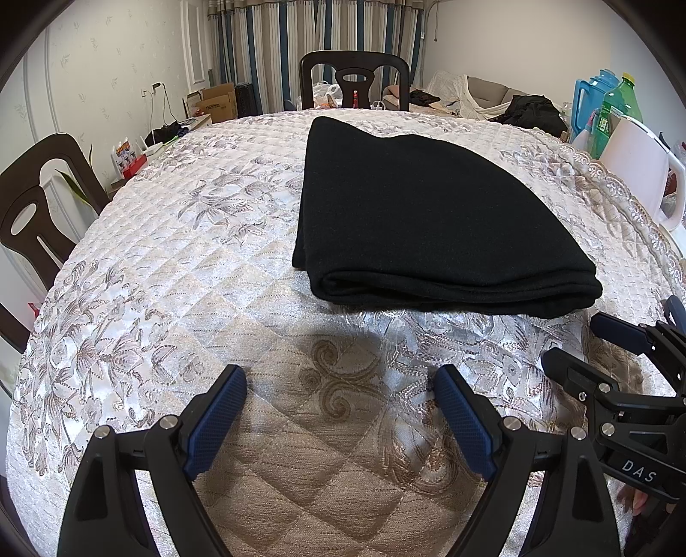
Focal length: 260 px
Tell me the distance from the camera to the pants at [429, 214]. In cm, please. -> 14.4
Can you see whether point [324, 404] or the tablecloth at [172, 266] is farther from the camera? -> tablecloth at [172, 266]
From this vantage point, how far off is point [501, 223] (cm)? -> 14.3
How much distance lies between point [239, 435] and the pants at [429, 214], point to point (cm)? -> 15.2
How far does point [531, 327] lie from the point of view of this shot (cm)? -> 13.2
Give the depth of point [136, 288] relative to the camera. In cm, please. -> 15.6
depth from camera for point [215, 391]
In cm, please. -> 9.0
